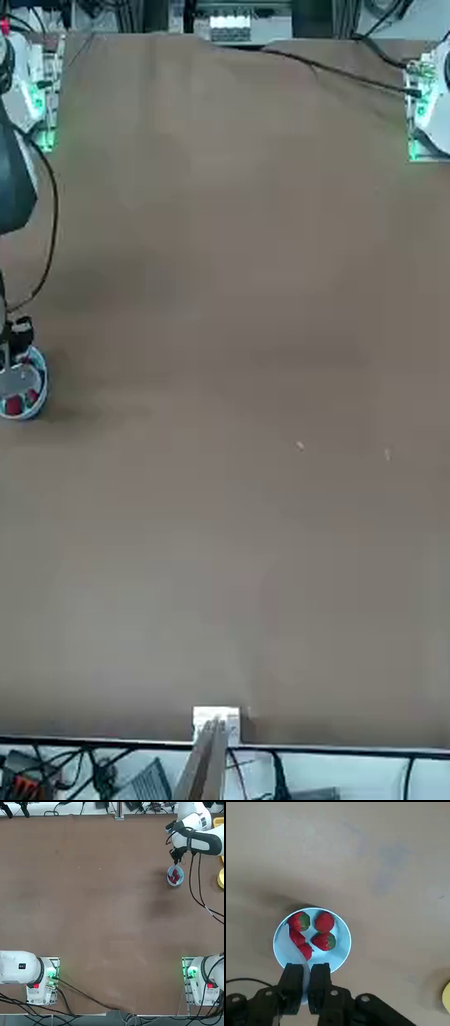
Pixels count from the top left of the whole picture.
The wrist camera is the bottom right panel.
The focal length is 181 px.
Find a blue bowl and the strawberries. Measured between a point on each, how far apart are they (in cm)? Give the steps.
Blue bowl: pixel (342, 943), depth ≈ 29.9 cm
Strawberries: pixel (324, 922), depth ≈ 28.4 cm
Offset across the image ≈ 4.7 cm
Depth offset = 29.9 − 28.4 = 1.5 cm
Straight-line distance = √(offset across the image² + depth offset²) = √(4.7² + 1.5²) = 4.9 cm
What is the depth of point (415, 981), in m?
0.39
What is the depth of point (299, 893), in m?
0.30
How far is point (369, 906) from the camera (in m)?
0.32
